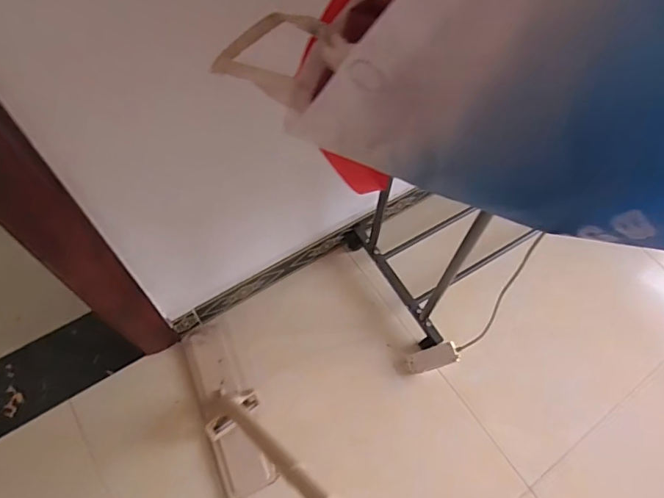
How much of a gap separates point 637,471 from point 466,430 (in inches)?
19.50

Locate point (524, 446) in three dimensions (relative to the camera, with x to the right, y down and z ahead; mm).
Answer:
(474, 487, 1118)

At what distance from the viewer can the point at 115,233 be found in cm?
89.0

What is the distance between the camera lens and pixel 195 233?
3.418 ft

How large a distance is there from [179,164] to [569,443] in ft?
3.69

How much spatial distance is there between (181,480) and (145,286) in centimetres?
45.7

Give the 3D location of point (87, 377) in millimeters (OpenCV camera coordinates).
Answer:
(-615, 326, 1219)

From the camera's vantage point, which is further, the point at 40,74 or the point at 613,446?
the point at 613,446

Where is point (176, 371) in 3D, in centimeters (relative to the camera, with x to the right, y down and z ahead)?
(-38.7, 30.7, 119.4)

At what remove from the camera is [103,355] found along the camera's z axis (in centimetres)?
124.3

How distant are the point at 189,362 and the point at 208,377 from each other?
0.07 metres

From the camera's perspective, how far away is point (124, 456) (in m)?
1.13

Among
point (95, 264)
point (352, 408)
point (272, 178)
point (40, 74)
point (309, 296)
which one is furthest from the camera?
point (309, 296)

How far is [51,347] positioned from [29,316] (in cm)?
12.9

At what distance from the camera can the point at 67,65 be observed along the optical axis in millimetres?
676

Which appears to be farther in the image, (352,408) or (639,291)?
(639,291)

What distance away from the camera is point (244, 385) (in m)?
1.17

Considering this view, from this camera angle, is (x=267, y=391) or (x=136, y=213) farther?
(x=267, y=391)

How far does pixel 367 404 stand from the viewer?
119.5cm

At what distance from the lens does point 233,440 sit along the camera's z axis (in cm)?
111.2

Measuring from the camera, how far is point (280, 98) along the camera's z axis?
36.3 centimetres

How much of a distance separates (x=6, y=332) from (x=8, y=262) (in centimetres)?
20.2

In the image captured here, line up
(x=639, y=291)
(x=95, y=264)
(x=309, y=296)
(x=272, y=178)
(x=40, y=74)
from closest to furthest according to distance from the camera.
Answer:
1. (x=40, y=74)
2. (x=95, y=264)
3. (x=272, y=178)
4. (x=309, y=296)
5. (x=639, y=291)
